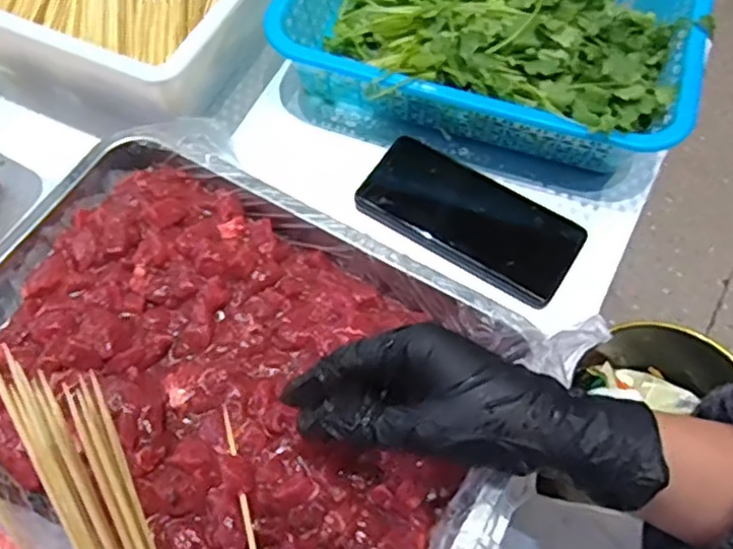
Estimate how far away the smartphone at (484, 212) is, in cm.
52.4
